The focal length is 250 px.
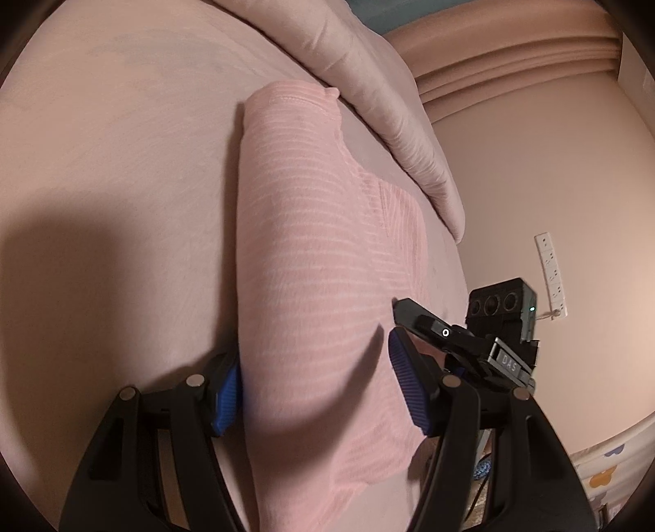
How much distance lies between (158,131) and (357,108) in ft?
0.957

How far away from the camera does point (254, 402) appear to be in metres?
0.093

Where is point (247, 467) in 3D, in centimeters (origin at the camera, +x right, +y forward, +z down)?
(-4.2, 10.2, 11.0)

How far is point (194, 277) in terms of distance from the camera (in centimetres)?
12.0

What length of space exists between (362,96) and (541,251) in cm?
122.1

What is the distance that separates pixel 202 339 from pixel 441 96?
153.8cm

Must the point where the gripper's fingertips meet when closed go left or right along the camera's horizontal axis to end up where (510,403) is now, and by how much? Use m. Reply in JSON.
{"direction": "right", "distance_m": 0.059}

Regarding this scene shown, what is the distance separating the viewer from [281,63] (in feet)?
0.725

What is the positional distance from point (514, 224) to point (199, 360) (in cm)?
138.8

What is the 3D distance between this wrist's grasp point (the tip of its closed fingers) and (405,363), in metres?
0.048

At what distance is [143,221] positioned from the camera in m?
0.103

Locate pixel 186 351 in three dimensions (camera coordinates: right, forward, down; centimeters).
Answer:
(-6.6, 10.4, 4.0)

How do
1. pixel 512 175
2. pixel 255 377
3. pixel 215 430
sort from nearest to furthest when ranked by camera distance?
pixel 215 430
pixel 255 377
pixel 512 175

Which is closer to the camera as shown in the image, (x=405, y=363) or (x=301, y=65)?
(x=405, y=363)

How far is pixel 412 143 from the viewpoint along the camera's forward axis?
15.36 inches

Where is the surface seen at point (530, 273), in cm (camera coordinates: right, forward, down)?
(102.7, 95.2, 3.2)

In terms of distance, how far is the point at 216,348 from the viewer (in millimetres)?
117

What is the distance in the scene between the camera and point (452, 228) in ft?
2.314

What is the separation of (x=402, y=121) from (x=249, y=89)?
26.1 cm

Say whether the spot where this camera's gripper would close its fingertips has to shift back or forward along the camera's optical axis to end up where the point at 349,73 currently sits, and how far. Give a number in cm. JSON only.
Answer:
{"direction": "forward", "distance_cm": 12.9}

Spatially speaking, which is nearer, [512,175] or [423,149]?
[423,149]

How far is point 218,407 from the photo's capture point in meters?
0.070

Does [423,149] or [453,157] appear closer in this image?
[423,149]

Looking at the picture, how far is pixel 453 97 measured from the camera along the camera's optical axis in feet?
3.432

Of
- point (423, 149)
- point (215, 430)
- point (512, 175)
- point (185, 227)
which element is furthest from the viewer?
point (512, 175)

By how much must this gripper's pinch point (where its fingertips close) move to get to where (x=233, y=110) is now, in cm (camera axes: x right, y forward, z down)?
(-7.2, 3.6, -16.0)

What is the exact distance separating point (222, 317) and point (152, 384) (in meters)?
0.053
